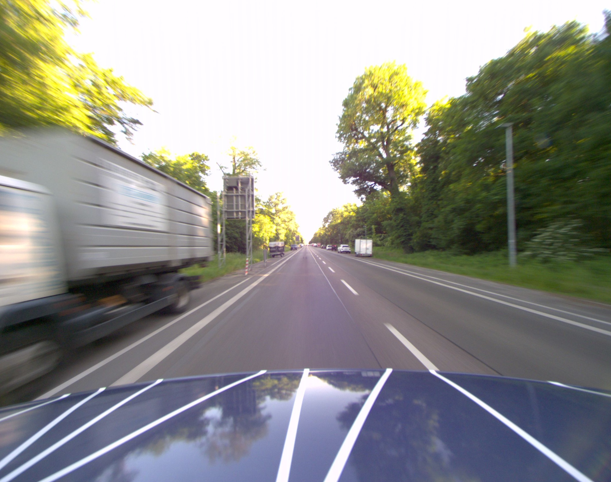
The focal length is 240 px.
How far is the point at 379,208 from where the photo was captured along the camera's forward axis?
179ft

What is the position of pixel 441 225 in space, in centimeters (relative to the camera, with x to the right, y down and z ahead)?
(1260, -141, 2253)

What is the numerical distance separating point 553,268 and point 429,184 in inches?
769

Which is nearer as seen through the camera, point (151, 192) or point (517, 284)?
point (151, 192)

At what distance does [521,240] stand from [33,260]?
2116cm

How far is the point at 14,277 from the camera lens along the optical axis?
2.56 meters

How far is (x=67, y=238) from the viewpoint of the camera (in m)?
3.28

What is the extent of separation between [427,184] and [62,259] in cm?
3303

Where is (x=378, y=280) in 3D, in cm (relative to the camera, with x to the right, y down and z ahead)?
(328, 179, 1092)

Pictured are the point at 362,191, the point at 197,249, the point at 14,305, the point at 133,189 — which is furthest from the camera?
the point at 362,191

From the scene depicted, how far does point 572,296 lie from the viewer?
24.9 feet

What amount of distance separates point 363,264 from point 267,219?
3447cm

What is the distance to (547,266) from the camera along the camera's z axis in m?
13.0

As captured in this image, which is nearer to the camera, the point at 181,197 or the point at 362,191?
the point at 181,197

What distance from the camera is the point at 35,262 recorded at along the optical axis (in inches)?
112

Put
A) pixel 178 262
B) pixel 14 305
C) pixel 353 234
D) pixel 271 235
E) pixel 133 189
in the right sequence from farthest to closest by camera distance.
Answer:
pixel 271 235 → pixel 353 234 → pixel 178 262 → pixel 133 189 → pixel 14 305

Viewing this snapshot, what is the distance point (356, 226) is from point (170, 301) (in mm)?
58531

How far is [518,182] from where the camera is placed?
16.5 meters

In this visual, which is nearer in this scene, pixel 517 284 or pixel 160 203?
pixel 160 203

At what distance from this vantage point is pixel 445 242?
24.3m

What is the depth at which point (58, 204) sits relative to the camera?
3289 millimetres

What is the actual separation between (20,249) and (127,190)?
75.6 inches

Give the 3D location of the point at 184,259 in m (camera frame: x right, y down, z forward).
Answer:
(-3.05, 0.47, 6.20)
